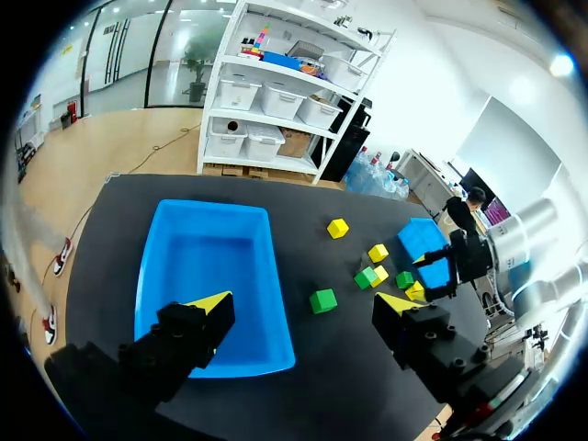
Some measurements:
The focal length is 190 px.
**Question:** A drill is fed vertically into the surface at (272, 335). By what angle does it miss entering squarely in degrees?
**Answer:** Approximately 87 degrees

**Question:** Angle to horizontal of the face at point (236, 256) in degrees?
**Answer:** Approximately 1 degree

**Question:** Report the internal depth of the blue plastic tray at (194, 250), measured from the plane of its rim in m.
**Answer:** Approximately 0.068 metres

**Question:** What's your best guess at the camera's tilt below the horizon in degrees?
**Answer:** Approximately 42 degrees

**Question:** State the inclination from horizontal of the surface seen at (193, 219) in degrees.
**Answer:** Approximately 89 degrees

